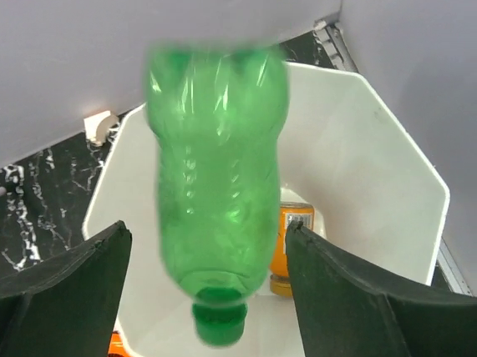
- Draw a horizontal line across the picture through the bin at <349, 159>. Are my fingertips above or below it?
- Below.
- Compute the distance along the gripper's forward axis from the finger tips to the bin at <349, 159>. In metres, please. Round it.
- About 0.12 metres.
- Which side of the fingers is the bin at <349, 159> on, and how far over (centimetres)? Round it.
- Right by 12 centimetres.
